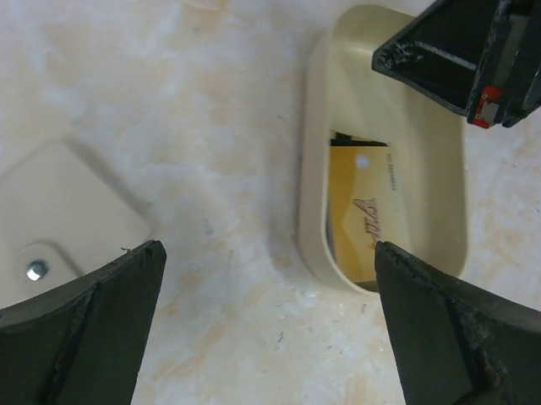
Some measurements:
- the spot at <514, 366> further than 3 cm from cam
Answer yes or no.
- yes
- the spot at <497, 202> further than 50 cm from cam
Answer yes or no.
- no
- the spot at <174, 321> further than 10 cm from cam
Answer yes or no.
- yes
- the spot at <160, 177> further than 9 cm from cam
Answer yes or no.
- yes
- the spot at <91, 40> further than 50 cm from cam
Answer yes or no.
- no
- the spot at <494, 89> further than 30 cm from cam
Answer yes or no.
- no
